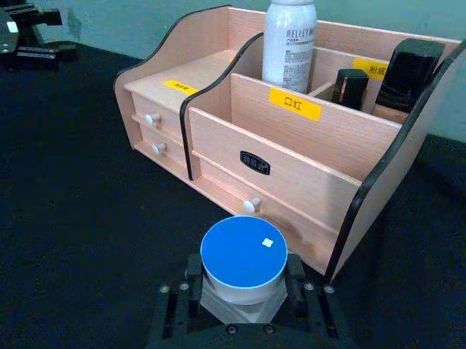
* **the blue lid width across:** 5 cm.
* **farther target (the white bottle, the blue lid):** The white bottle.
